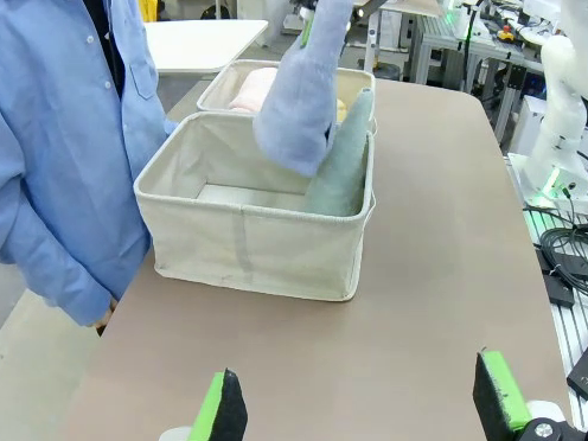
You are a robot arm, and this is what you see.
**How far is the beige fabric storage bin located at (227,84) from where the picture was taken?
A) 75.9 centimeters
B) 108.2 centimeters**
A

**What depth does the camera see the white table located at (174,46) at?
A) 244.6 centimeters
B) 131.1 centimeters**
B

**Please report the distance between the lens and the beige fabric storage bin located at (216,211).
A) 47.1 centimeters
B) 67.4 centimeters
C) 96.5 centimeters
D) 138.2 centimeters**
A

